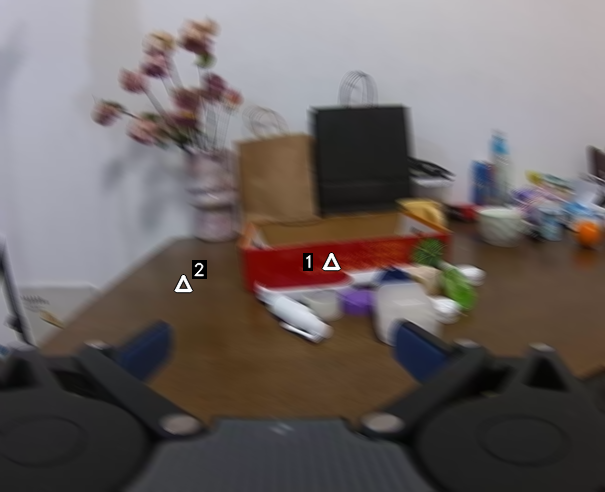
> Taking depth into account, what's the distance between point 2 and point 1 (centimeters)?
About 26.3 cm.
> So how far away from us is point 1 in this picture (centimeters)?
About 52.2 cm.
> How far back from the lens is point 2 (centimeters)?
About 58.3 cm.
